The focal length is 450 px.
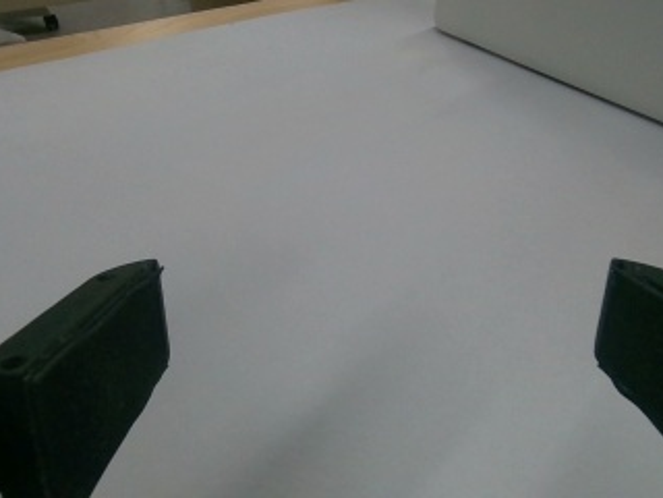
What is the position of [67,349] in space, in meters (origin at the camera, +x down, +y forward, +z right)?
(0.014, 0.063, -0.037)

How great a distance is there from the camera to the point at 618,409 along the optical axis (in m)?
0.168

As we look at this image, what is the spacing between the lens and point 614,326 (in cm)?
8.7

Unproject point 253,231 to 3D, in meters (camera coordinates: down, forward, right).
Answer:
(-0.009, 0.222, -0.038)

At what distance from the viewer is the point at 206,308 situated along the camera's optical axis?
0.613ft

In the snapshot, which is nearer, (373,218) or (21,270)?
(21,270)

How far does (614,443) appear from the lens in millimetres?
159

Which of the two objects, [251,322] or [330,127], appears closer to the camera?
[251,322]

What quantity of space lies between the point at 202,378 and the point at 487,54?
1.246 ft

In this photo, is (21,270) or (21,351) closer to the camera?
(21,351)

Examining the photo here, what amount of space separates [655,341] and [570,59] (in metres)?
0.354

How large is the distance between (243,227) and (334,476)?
12.4 centimetres

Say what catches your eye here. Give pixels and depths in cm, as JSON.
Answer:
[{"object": "bin", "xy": [610, 57], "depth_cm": 33.7}]

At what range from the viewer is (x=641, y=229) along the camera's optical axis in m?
0.246

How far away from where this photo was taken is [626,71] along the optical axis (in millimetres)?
333

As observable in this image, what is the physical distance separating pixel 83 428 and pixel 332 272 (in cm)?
14.6

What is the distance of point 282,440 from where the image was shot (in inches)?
5.94

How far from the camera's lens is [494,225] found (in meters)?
0.239
